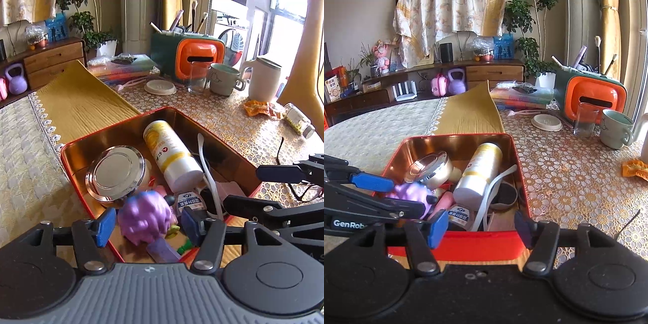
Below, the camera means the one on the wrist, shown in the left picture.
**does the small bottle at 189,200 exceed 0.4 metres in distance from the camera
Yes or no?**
no

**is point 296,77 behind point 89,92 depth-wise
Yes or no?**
yes

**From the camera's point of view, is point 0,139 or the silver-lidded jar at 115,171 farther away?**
point 0,139

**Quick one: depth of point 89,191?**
0.201 metres

